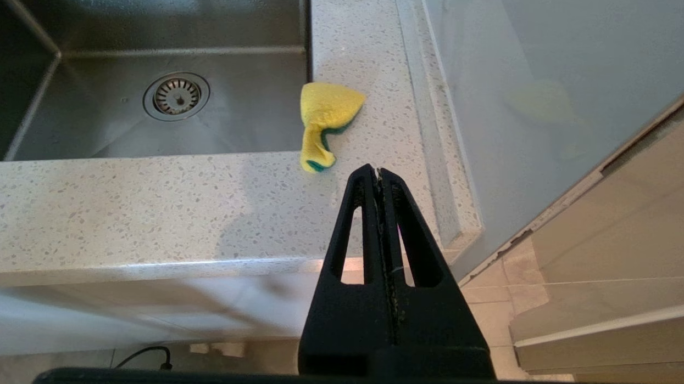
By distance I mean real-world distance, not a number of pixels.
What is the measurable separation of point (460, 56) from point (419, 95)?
6.5cm

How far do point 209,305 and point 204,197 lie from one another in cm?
16.3

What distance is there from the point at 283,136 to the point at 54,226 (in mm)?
325

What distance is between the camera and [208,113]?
59.2 centimetres

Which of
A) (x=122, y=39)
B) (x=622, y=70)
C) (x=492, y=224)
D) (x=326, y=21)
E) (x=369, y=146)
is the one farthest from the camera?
(x=122, y=39)

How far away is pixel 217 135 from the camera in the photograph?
57.0cm

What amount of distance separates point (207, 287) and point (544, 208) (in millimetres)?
309

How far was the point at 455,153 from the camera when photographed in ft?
1.034

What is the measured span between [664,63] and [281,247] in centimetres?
25.4

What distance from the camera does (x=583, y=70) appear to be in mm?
166

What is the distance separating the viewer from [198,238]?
30.1cm

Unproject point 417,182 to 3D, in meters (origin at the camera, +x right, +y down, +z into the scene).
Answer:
(0.070, -0.009, 0.325)

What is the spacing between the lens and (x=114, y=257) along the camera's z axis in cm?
29.6

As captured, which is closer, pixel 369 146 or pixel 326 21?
pixel 369 146

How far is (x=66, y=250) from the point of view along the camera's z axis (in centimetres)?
30.0

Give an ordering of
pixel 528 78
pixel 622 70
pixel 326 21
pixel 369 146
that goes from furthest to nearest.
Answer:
pixel 326 21, pixel 369 146, pixel 528 78, pixel 622 70

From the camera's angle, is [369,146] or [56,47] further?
[56,47]

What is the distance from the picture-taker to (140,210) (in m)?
0.315

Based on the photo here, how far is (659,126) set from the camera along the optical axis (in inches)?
5.15

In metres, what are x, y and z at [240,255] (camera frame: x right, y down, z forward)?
(-0.083, 0.053, 0.293)

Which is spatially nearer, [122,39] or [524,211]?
[524,211]

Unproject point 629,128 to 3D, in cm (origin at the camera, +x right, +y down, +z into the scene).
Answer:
(11.6, -2.6, 14.1)

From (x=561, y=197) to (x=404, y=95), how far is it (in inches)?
9.05
